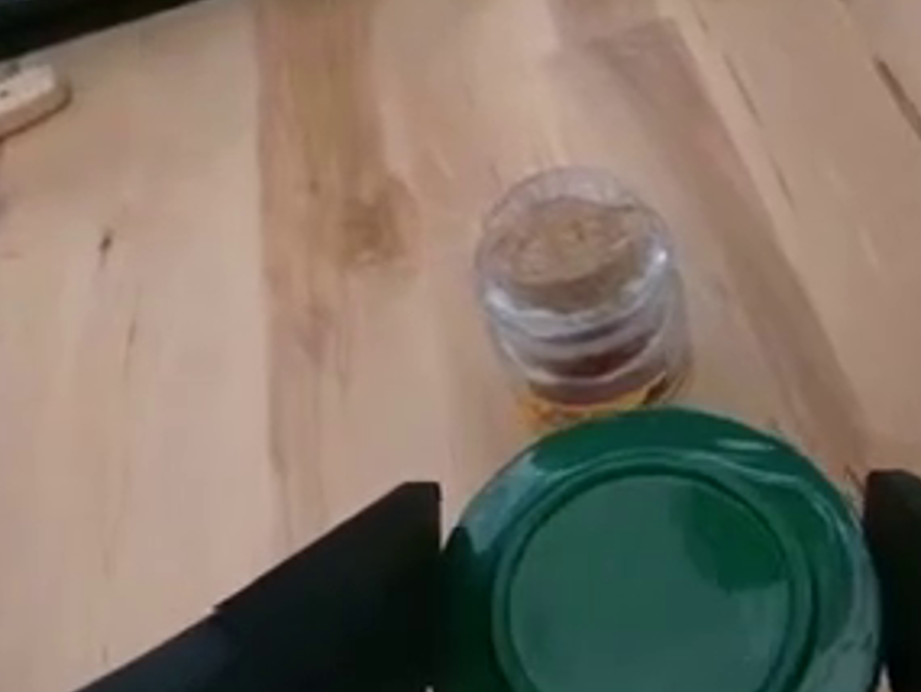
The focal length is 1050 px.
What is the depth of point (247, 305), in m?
0.285
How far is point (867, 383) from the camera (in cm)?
23.4
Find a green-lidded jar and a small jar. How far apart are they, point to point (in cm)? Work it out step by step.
Green-lidded jar: pixel (660, 638), depth ≈ 9.4 cm
Small jar: pixel (580, 286), depth ≈ 19.3 cm
Offset in the image plane ≈ 3.8 cm
Depth offset = 19.3 - 9.4 = 9.9 cm
Straight-line distance = sqrt(offset in the image plane^2 + depth offset^2) = sqrt(3.8^2 + 9.9^2) = 10.6 cm
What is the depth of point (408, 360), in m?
0.263
